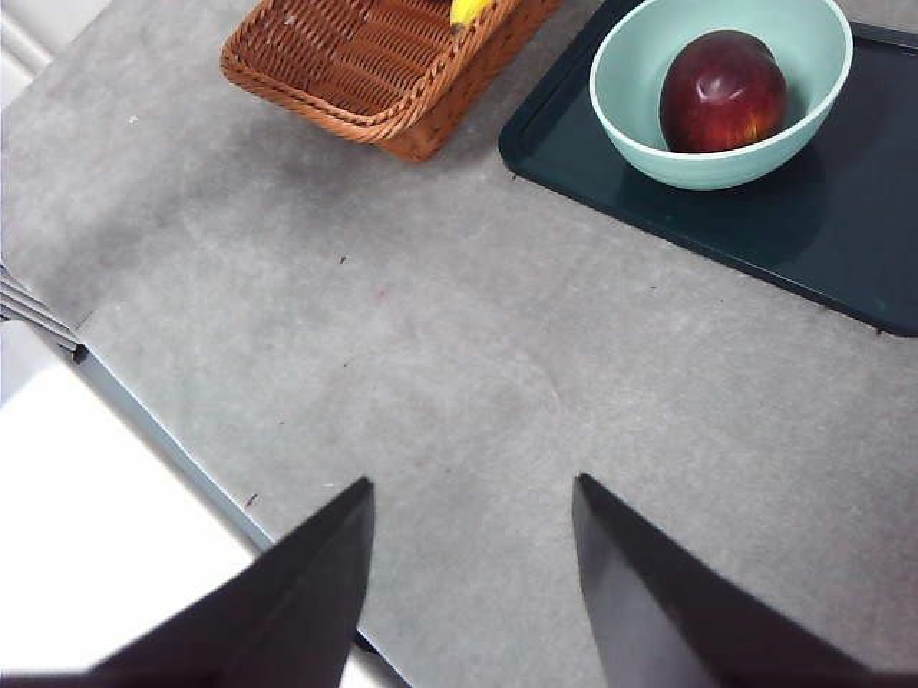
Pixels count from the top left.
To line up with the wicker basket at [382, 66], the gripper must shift left.
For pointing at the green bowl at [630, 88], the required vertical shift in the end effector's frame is up.
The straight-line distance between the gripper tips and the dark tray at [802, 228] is 10.7 inches.
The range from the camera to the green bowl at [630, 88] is 14.1 inches.
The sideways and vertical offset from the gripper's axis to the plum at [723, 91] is 4.6 inches to the right and 2.8 inches up.
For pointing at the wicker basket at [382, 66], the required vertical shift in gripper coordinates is up.
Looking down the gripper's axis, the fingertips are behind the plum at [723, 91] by 8.7 inches.
